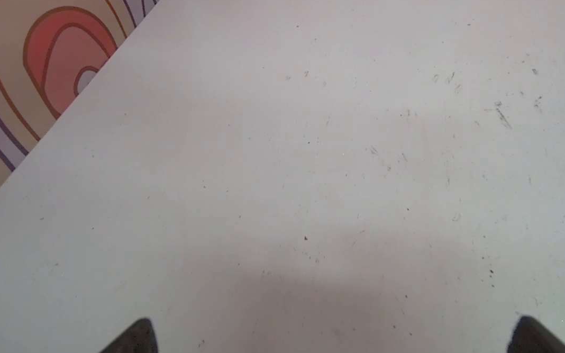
[request] So how far away from us is pixel (x=450, y=37) in this picture in centimeters? Reply in plain English.
[reply] Around 26.0 centimeters.
[request] Depth to pixel (x=233, y=106), please. Give it in centimeters. Reply in plain English.
[reply] 25.7 centimeters from the camera.
[request] Along the viewing direction, how far away is pixel (x=209, y=170) in centimeters? Reply in plain English.
[reply] About 22.8 centimeters from the camera.
[request] Please report the distance between the lens and pixel (x=407, y=201). Give it in centimeters. Reply in plain English.
[reply] 19.1 centimeters, roughly.
[request] Could you tell me how far apart pixel (x=450, y=37) and pixel (x=233, y=106) really are in centimeters? Reply in plain English.
[reply] I'd say 17.7 centimeters.
[request] Give me the range from the camera to pixel (x=232, y=115). Give it in centimeters. Reply in plain English.
[reply] Close to 25.1 centimeters.
